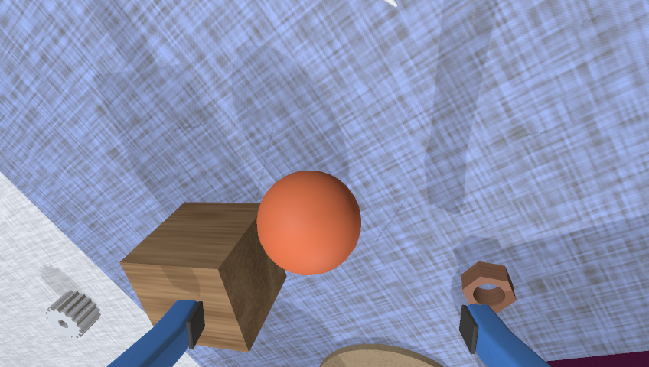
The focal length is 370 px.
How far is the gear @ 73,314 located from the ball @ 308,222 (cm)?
roughly 22.5 centimetres
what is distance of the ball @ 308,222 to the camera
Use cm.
roughly 13.3 centimetres
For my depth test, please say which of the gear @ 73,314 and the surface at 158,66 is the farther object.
the gear @ 73,314
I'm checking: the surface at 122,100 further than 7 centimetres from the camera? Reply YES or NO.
YES
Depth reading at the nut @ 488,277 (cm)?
roughly 15.9 centimetres
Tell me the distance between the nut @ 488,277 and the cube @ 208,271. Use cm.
roughly 11.6 centimetres
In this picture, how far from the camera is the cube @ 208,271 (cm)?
roughly 14.5 centimetres
